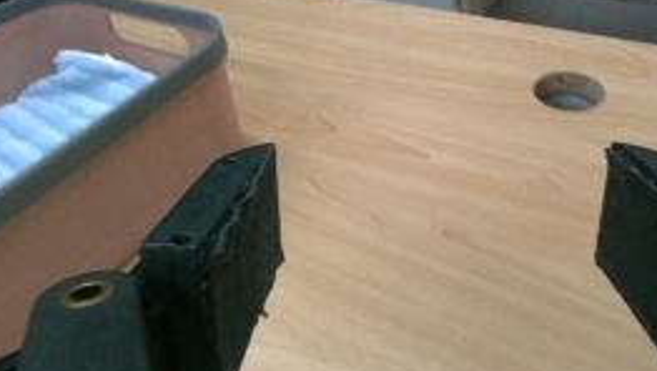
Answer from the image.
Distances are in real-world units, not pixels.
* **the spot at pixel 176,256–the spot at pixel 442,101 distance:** 13.2 in.
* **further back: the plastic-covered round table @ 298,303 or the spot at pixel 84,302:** Plastic-covered round table not visible.
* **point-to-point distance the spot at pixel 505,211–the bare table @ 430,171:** 2.1 in.
